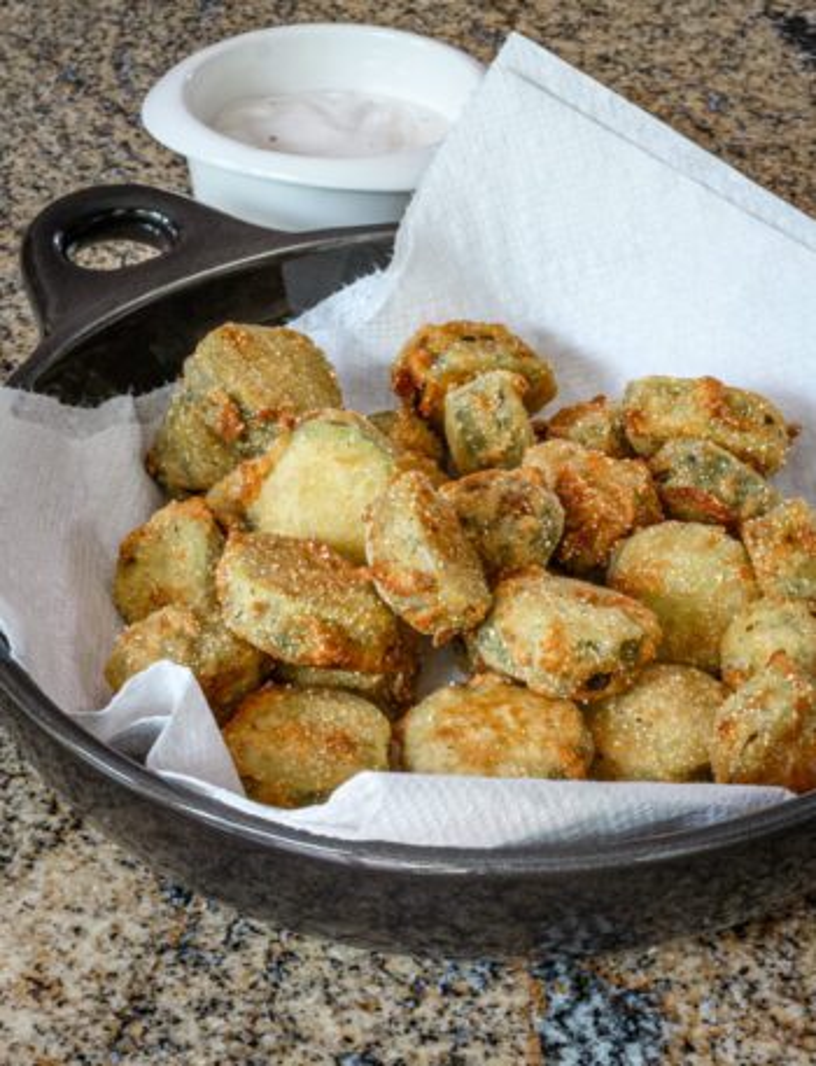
Relative to the fried pickle chip seen at (x=236, y=402), the bowl rim seen at (x=287, y=164) is further back by nine centimetres.
Weighing the white ceramic bowl against pixel (x=665, y=180) for camera distance, the nearer is pixel (x=665, y=180).
The vector from the bowl rim seen at (x=287, y=164) to the white ceramic bowl seen at (x=294, y=73) has a length of nine centimetres.
In camera coordinates, pixel (x=313, y=201) has a depth of sixty-nine centimetres.
Looking through the camera, pixel (x=278, y=621) is about fifty-four centimetres away.
Pixel (x=623, y=162) is at a depth of sixty-five centimetres.
A string stretched from pixel (x=623, y=162) to pixel (x=278, y=621) would measure eighteen centimetres.
A string stretched from pixel (x=313, y=201) to the fried pickle chip seen at (x=236, y=402) would measure twelve centimetres.
